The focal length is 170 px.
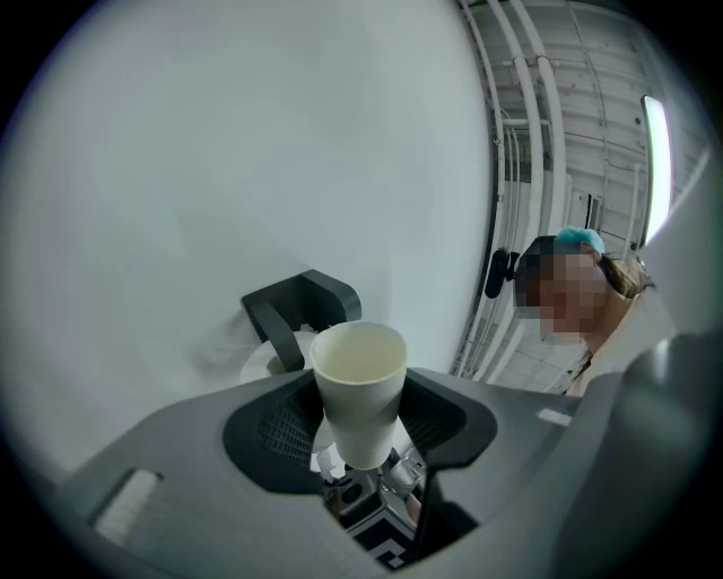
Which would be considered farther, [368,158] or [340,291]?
[368,158]

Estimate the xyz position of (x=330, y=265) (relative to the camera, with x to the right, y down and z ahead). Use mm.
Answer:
(-47, -36, 262)

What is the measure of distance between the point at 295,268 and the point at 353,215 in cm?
12.6

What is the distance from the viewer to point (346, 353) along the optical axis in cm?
9.0

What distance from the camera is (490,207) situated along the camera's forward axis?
1.194 metres

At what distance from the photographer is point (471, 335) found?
166.1 cm

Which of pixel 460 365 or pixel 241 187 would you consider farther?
pixel 460 365

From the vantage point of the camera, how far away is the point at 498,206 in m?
1.043

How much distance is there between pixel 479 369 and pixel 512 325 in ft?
2.371

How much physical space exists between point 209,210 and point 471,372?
2.777 meters

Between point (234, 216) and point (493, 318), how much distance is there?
2.121 m

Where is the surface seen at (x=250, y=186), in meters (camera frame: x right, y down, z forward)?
(-0.122, -0.113, 0.153)

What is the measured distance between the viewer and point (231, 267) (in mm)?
165

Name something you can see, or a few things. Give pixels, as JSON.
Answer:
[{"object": "empty tube", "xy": [359, 380]}]

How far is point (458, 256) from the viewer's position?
742mm

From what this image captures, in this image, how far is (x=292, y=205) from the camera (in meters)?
0.194

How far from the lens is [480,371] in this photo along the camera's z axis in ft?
5.726

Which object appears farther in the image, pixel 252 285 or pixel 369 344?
pixel 252 285
